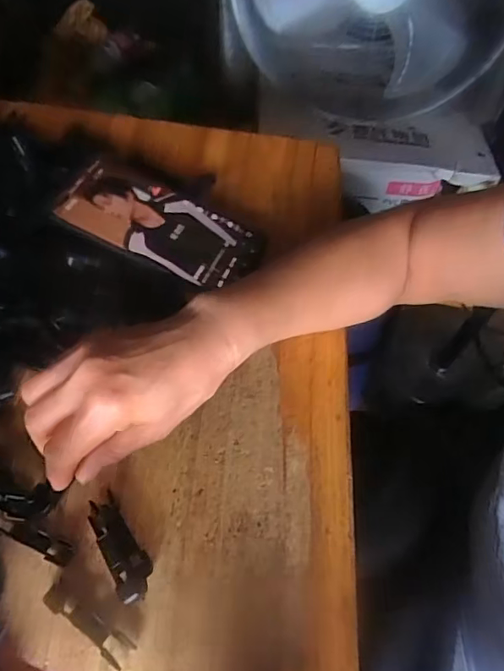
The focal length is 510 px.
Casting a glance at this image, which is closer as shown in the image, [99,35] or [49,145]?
[49,145]

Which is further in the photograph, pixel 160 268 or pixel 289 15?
pixel 289 15

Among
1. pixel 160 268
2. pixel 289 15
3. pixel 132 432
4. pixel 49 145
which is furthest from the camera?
pixel 289 15

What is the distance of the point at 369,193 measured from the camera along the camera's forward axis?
91.9cm

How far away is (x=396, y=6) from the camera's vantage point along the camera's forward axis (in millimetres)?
834

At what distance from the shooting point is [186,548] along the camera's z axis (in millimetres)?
300

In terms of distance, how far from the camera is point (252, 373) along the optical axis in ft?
1.196

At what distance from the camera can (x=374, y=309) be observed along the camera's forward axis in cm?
37.2

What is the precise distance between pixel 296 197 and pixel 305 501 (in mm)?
274

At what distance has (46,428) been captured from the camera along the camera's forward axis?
279mm

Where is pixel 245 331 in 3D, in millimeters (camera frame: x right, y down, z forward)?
(-4, -2, 306)

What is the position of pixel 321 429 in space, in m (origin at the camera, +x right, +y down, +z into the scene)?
(0.047, 0.063, 0.344)

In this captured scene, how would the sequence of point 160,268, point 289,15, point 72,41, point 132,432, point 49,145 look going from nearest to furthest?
point 132,432 < point 160,268 < point 49,145 < point 289,15 < point 72,41

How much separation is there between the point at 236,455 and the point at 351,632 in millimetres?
119

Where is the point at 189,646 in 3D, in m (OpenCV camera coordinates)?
(-0.033, 0.166, 0.274)

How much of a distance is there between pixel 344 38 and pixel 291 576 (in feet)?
3.008

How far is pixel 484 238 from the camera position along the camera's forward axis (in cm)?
32.4

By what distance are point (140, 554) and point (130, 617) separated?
0.031 m

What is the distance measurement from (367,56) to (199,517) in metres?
0.943

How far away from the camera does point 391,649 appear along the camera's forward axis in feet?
1.320

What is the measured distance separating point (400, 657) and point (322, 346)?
0.827ft

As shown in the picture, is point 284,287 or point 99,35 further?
point 99,35

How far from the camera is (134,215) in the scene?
0.405 metres
